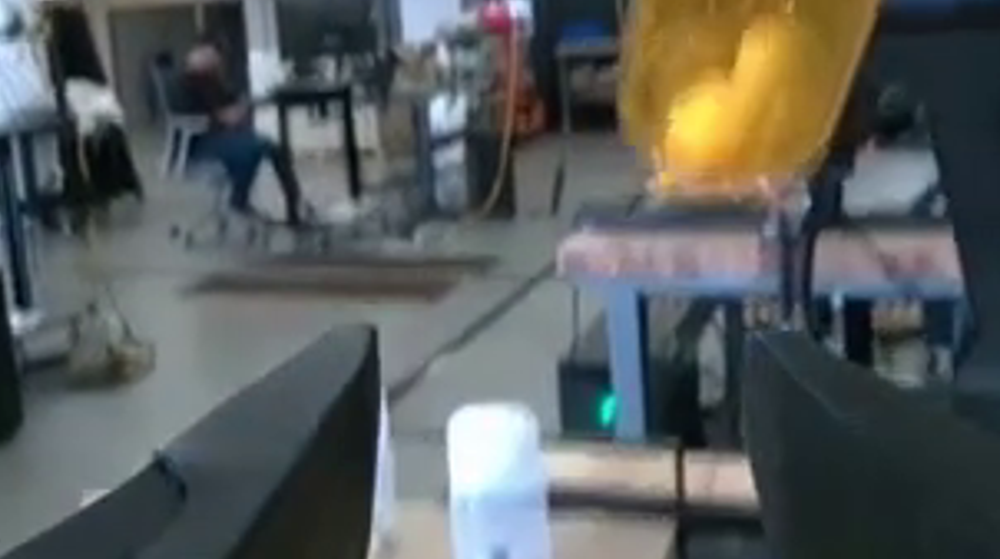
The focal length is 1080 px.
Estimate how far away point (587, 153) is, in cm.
530.6
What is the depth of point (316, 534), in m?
0.077
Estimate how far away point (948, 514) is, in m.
0.070
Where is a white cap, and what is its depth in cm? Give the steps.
Position in the image: (495, 431)
Opposite edges: (448, 449), (541, 449)
Size in pixels = 541 - 448 = 93 px
Actual size ≈ 3.4 cm
Depth = focal length × actual size / size in pixels = 1080 × 3.4 / 93 = 39.5 cm
